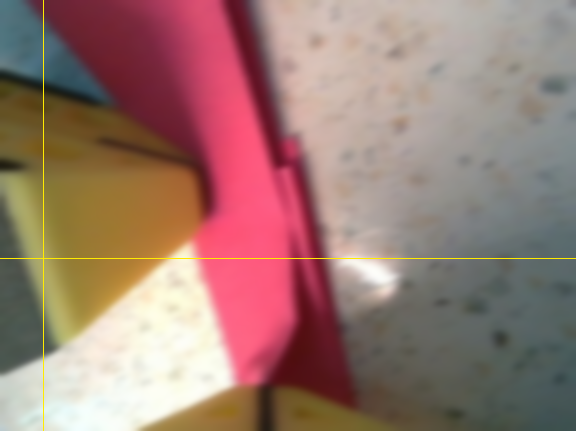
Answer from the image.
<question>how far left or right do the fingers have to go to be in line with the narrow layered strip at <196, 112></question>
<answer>left 0.015 m</answer>
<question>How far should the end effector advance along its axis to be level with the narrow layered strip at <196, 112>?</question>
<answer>approximately 0.033 m</answer>
